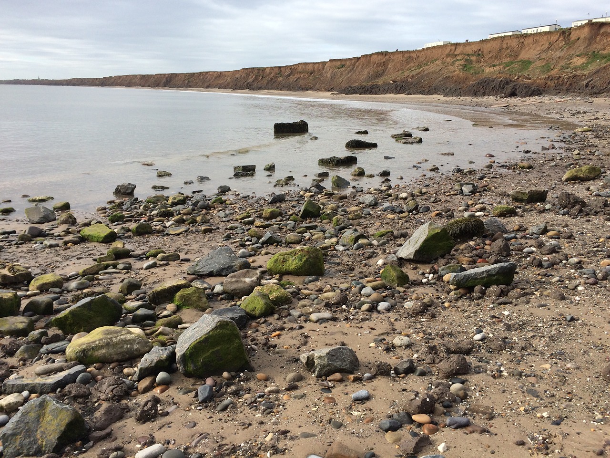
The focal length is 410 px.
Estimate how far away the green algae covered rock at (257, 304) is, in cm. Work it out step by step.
Edges: (250, 294), (268, 315)
True span ≈ 29.7 cm
Span in the image = sqrt((268 - 250)^2 + (315 - 294)^2) = 28 px
Distance = focal length * true span / span in the image = 410 * 29.7 / 28 = 434.9 cm
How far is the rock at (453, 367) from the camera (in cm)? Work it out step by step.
Edges: (438, 370), (467, 363)
True span ≈ 24.0 cm
Span in the image = sqrt((467 - 438)^2 + (370 - 363)^2) = 30 px
Distance = focal length * true span / span in the image = 410 * 24.0 / 30 = 328.0 cm
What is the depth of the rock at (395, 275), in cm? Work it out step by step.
Edges: (380, 276), (408, 276)
True span ≈ 33.8 cm
Span in the image = 408 - 380 = 28 px
Distance = focal length * true span / span in the image = 410 * 33.8 / 28 = 494.9 cm
